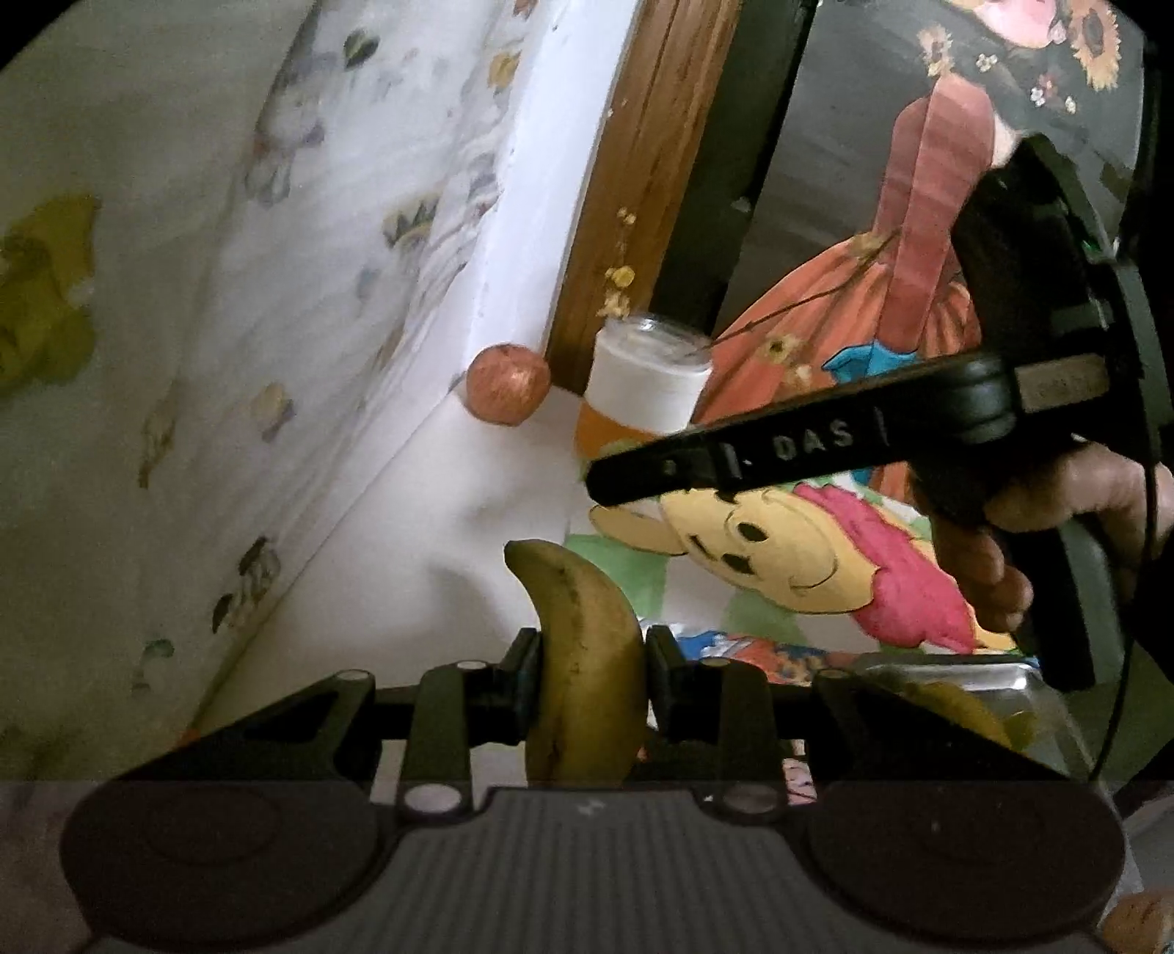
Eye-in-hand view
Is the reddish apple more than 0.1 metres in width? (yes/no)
no
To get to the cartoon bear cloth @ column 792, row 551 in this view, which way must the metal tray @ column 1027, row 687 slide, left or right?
left
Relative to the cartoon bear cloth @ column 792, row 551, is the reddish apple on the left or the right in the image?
left
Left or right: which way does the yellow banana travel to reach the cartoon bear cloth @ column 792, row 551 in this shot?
right
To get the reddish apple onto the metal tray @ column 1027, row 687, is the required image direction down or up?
down
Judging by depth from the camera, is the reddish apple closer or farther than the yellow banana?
farther
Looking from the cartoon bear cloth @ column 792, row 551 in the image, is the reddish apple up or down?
up
